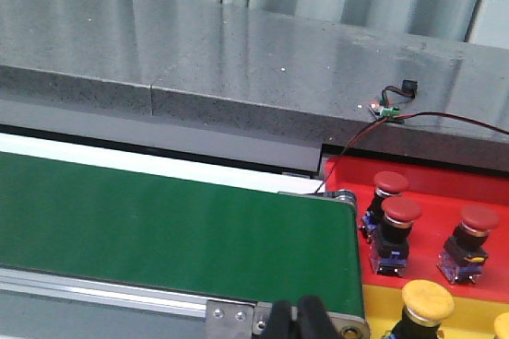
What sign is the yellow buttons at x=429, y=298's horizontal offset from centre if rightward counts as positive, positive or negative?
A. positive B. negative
A

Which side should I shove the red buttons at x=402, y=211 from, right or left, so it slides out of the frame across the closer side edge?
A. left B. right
A

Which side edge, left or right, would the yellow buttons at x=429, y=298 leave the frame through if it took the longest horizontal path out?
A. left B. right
A

